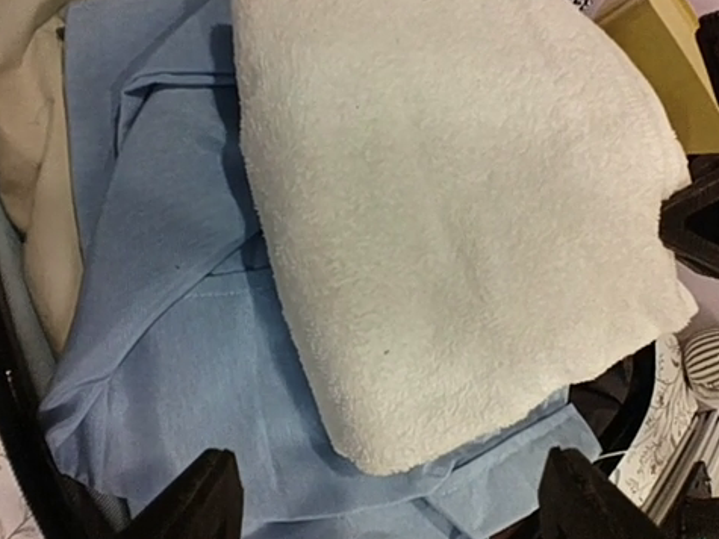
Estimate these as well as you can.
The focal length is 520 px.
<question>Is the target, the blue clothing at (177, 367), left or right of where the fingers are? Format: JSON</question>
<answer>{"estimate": "left"}</answer>
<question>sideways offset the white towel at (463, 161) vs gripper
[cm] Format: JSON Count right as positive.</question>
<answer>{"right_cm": 2.5}</answer>
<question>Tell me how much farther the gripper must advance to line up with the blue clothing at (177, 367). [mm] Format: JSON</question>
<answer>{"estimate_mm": 62}</answer>
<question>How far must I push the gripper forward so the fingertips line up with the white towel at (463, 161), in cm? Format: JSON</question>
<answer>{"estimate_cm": 10.8}</answer>
